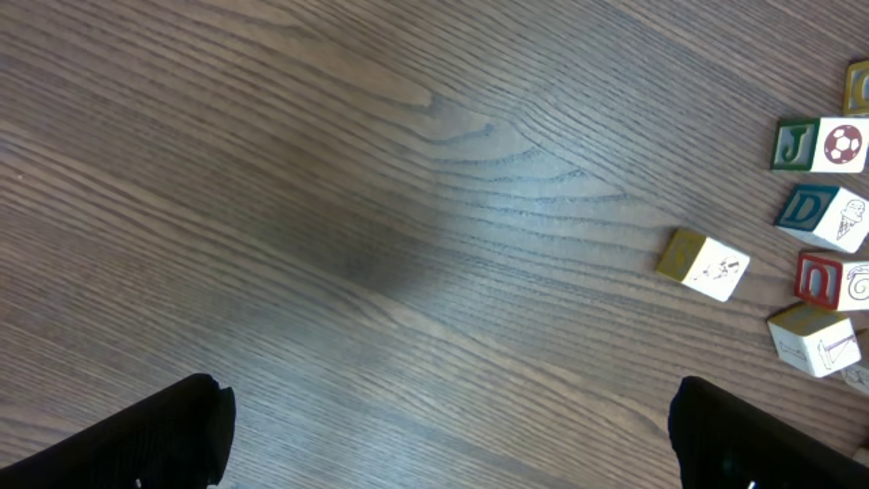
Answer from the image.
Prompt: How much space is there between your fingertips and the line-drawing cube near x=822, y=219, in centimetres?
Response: About 27.6 centimetres from the line-drawing cube near x=822, y=219.

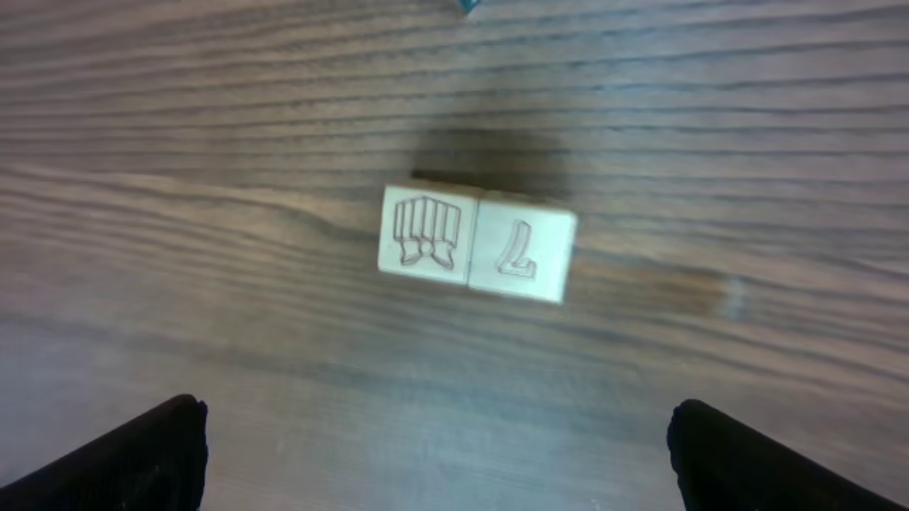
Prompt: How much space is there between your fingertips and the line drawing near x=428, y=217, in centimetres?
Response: About 7.0 centimetres from the line drawing near x=428, y=217.

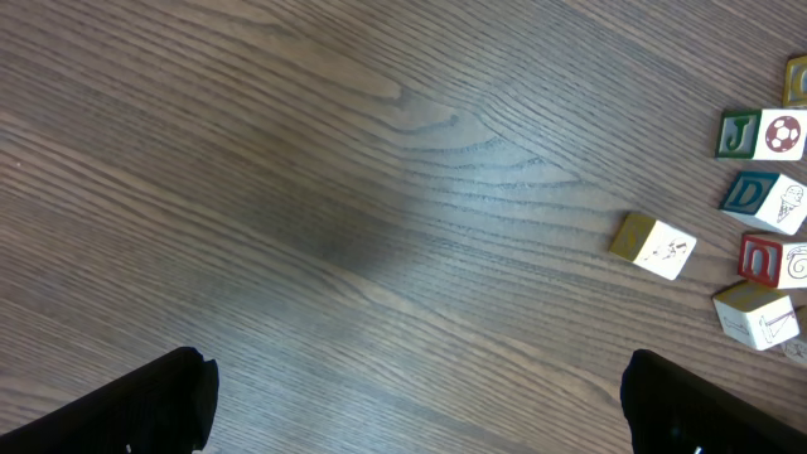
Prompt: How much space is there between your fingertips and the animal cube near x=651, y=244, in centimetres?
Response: About 21.8 centimetres from the animal cube near x=651, y=244.

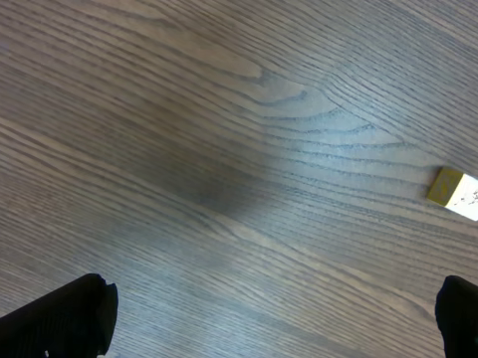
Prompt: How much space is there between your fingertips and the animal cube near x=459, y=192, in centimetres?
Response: About 21.8 centimetres from the animal cube near x=459, y=192.

